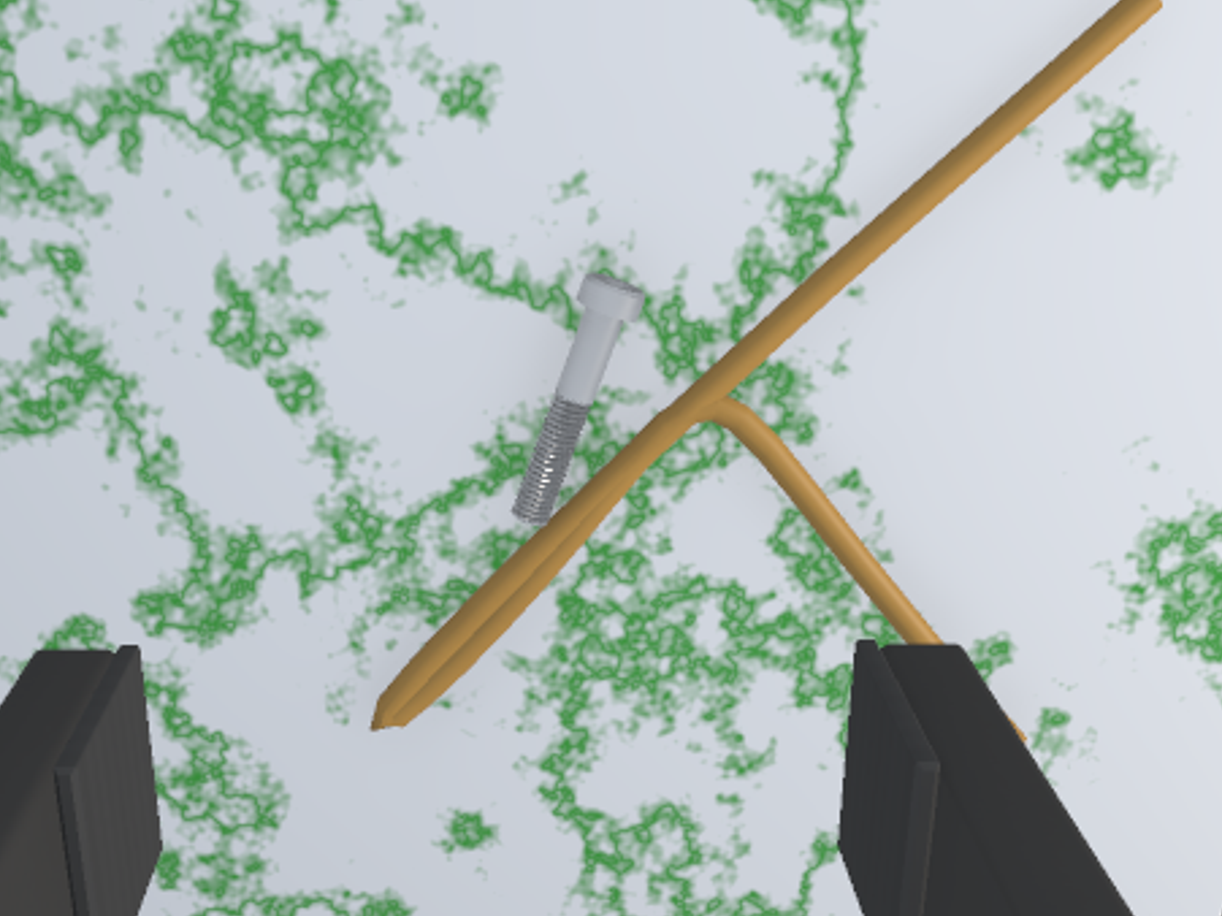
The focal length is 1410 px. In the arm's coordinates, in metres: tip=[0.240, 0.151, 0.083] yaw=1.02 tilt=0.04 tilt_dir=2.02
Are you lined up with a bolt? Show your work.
Bolt: at (575, 391)
Where the gripper would land: (484, 369)
Gap right in the picture ≈ 0.016 m
Gap up in the picture ≈ -0.002 m
Picture right, in the arm's axes = (cos(yaw), sin(yaw)) = (cos(1.02), sin(1.02)) = (0.523, 0.852)
Picture up, in the arm's axes = (-sin(yaw), cos(yaw)) = (-0.852, 0.523)
Move = gap right × picture right + gap up × picture up = 0.016 × (0.523, 0.852) + (-0.002) × (-0.852, 0.523) = (0.010, 0.013) m
Goal = tip + move = (0.240, 0.151) + (0.010, 0.013) = (0.250, 0.164) m
Distance to move = √(0.010² + 0.013²) = 0.016 m
Lined up (within 0.02 m)? 0.016 < 0.02, so yes
